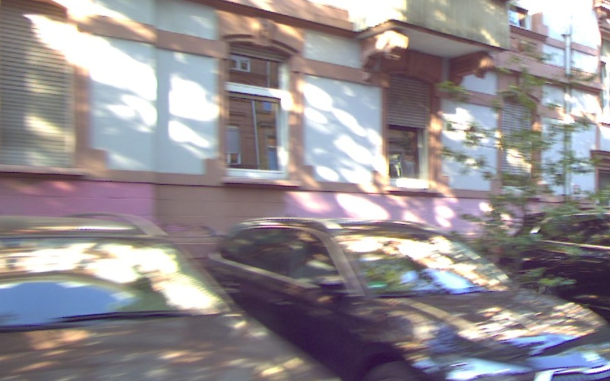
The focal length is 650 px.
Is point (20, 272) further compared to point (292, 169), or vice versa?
point (292, 169)

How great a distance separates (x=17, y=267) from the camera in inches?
236

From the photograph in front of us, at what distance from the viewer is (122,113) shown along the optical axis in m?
10.00

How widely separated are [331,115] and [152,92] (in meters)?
3.13

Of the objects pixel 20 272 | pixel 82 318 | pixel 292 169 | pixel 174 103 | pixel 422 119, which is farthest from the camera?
pixel 422 119

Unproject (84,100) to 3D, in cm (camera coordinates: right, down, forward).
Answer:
(-294, -117, 974)

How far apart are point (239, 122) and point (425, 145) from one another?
15.2 feet

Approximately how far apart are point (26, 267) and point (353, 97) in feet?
24.0

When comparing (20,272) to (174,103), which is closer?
(20,272)

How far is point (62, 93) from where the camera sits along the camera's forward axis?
9.81m

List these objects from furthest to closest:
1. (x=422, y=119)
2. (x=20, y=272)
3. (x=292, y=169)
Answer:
(x=422, y=119)
(x=292, y=169)
(x=20, y=272)

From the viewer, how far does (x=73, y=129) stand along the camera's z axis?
9674mm

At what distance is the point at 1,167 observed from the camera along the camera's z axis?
907 centimetres

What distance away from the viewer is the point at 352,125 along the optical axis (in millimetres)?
12236

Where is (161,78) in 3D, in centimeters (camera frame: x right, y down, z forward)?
(-207, -160, 1047)

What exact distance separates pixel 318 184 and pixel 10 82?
4.81 m

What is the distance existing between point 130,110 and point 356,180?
4099mm

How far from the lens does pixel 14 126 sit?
31.1ft

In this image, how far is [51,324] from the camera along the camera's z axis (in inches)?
126

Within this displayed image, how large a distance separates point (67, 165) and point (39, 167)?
19.8 inches

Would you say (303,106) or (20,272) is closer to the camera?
(20,272)

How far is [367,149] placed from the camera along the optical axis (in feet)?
40.5

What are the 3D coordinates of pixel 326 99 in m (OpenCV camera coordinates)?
(0.43, -1.56, 11.94)
